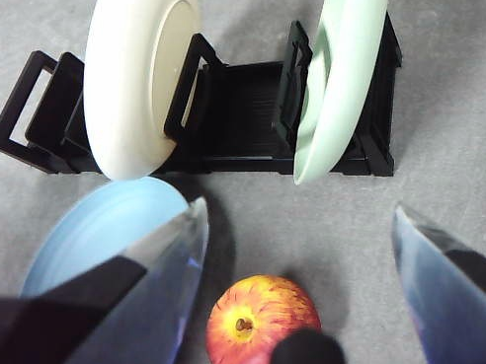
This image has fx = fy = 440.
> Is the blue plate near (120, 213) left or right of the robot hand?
left
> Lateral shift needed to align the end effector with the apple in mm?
left 23
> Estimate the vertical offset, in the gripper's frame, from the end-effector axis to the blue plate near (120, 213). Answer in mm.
down 163
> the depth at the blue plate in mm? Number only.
436
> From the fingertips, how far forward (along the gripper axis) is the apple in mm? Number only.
105
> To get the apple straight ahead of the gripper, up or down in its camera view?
down
